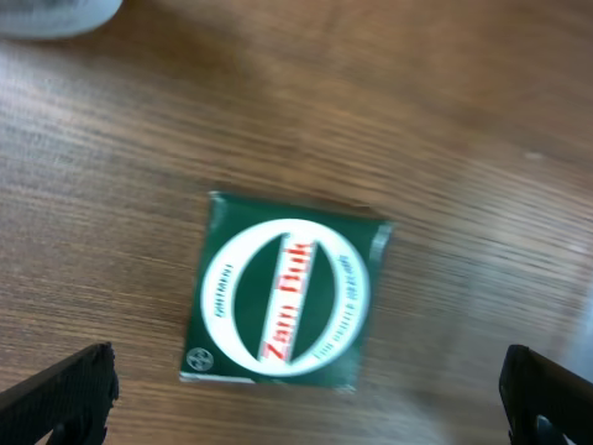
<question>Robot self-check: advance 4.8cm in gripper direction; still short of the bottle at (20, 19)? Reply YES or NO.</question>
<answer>YES</answer>
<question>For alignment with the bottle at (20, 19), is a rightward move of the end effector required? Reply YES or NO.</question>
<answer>NO</answer>
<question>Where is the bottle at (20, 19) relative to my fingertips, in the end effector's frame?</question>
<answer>left: 9.6cm, up: 7.5cm, forward: 7.8cm</answer>
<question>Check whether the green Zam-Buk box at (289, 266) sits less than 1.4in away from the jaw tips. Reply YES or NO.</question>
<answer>NO</answer>
